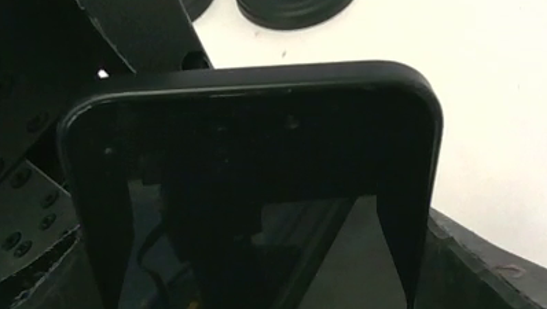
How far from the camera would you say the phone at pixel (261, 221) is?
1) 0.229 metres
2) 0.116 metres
2
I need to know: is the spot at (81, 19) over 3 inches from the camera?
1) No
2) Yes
2
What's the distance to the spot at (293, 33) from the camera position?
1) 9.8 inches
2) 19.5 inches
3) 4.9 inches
2
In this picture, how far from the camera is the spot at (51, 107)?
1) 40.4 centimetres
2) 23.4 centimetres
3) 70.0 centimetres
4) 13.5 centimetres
4
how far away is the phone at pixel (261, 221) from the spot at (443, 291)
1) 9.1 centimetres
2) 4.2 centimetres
2
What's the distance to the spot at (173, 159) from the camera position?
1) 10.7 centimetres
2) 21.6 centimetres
1
